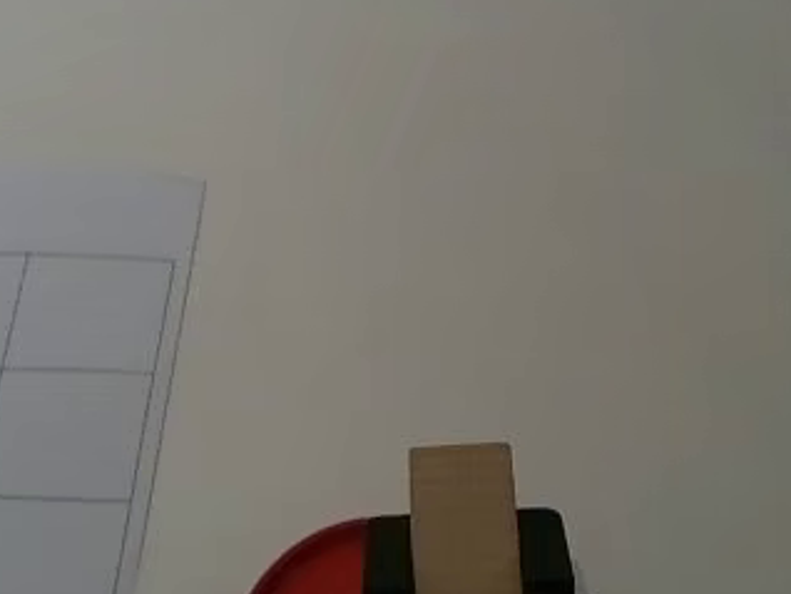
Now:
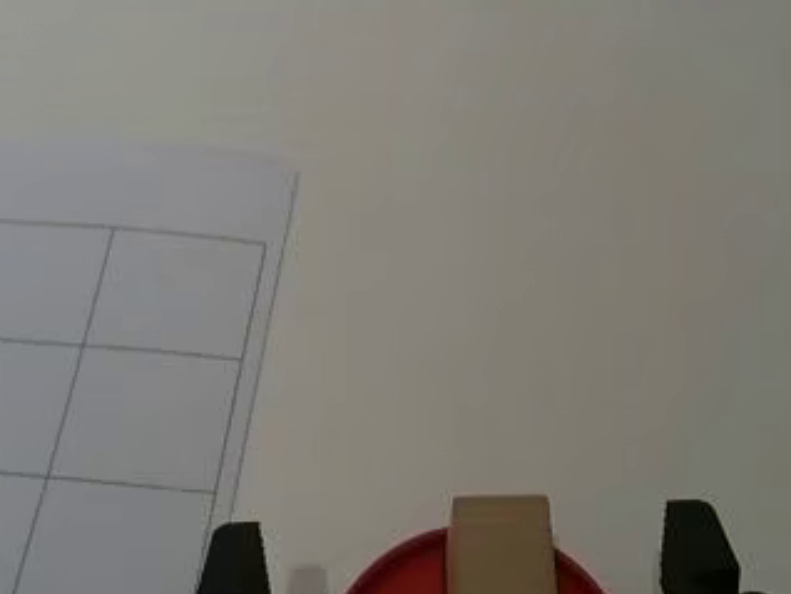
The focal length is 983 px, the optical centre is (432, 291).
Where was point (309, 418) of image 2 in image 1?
[220, 425]
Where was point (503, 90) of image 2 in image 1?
[400, 97]
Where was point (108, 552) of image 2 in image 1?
[31, 565]
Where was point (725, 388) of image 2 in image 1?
[617, 373]
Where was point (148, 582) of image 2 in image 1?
[71, 590]
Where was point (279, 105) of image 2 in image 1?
[185, 125]
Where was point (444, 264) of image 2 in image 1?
[345, 270]
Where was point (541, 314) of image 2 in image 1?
[439, 312]
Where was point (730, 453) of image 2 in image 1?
[622, 435]
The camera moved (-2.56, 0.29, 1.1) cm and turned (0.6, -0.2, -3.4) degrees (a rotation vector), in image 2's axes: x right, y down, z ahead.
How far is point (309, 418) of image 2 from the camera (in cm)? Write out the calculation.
Match in image 1: (220, 425)
Lens distortion: small
With the camera's turn undone = (220, 425) rotated by (-0.6, 0.2, 3.4) degrees = (215, 423)
Shift in x = 215 - 309 = -94 px
Pixels from centre = 215 - 432 = -217 px
Depth = (focal length · move right - pixels from centre · move ahead) / shift = (983 · (-2.56) - (-217) · 1.1) / (-94) = (-2516.48 - (-238.7)) / (-94) = -2277.78 / (-94) = 24.2 cm
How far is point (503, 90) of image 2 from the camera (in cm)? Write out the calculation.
Match in image 1: (400, 97)
Lens distortion: small
With the camera's turn undone = (400, 97) rotated by (-0.6, 0.2, 3.4) degrees = (415, 106)
Shift in x = 415 - 503 = -88 px
Pixels from centre = 415 - 432 = -17 px
Depth = (focal length · move right - pixels from centre · move ahead) / shift = (983 · (-2.56) - (-17) · 1.1) / (-88) = (-2516.48 - (-18.7)) / (-88) = -2497.78 / (-88) = 28.4 cm
